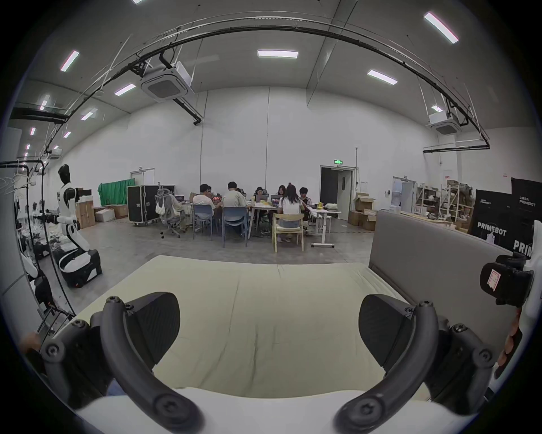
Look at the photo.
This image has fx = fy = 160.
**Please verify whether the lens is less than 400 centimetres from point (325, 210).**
Yes.

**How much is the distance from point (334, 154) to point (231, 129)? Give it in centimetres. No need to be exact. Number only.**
414

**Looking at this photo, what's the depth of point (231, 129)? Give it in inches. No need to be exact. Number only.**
216

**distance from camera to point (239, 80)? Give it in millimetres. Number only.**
4686

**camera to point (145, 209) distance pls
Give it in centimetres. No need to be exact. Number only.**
407

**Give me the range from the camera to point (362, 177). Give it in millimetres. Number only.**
5871

